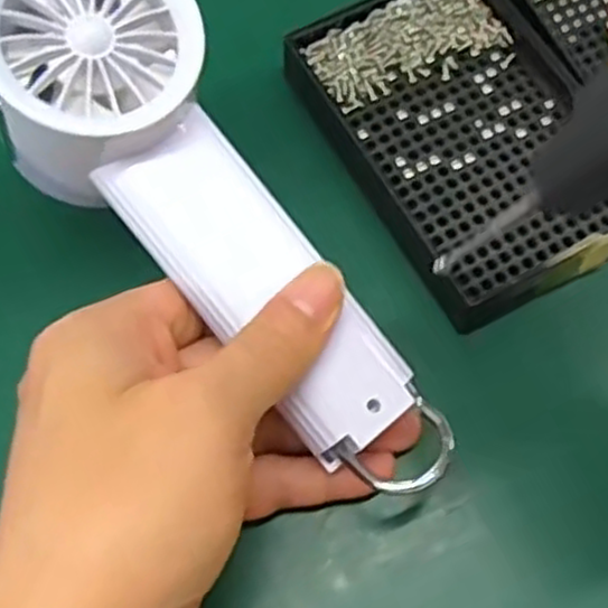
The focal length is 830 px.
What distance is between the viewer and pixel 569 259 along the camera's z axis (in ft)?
0.98

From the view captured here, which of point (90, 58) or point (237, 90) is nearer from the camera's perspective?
point (90, 58)

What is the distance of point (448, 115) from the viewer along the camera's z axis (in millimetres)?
328

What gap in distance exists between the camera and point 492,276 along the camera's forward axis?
29.8 centimetres

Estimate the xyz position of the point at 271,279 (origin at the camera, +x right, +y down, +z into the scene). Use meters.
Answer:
(-0.010, -0.007, 0.253)

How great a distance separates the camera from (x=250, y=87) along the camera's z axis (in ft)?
1.34

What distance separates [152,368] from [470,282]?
0.13 m

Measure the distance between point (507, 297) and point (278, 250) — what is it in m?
0.09

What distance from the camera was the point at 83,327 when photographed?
0.23 m

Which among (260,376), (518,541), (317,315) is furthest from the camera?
(518,541)

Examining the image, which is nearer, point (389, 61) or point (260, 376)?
point (260, 376)

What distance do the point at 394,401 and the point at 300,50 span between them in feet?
0.51

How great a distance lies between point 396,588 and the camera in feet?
0.88

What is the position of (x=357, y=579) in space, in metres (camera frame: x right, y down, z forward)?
(0.018, 0.091, 0.266)

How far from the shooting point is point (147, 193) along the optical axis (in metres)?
0.25

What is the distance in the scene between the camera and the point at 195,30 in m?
0.25

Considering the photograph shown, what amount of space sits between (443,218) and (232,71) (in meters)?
0.15

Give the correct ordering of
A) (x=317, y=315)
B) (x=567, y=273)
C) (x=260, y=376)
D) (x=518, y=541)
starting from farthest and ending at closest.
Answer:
(x=518, y=541) > (x=567, y=273) > (x=317, y=315) > (x=260, y=376)

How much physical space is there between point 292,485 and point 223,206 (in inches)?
3.60

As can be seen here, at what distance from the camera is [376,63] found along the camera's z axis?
0.34m

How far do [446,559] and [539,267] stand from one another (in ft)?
0.36

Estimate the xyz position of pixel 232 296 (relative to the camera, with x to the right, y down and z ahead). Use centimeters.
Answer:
(-2.1, -0.2, 25.1)

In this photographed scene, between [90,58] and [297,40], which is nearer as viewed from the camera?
[90,58]
